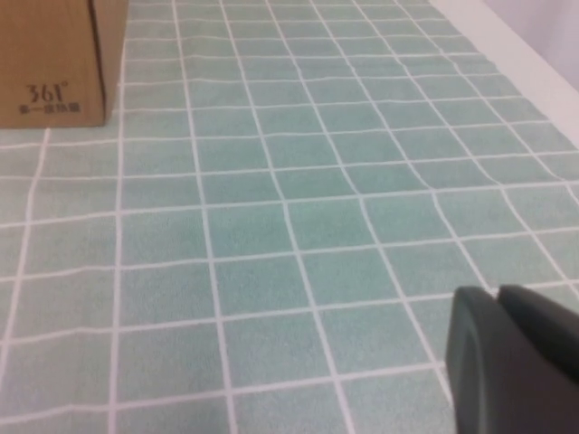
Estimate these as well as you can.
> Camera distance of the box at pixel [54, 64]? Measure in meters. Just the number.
0.317
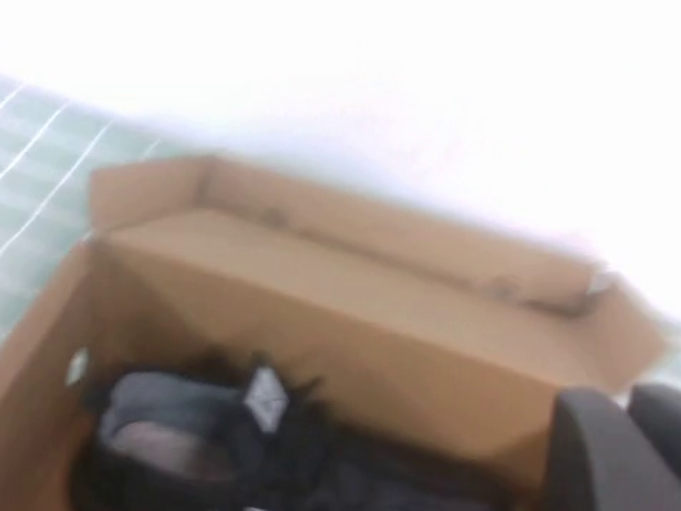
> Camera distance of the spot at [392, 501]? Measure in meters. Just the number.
0.595
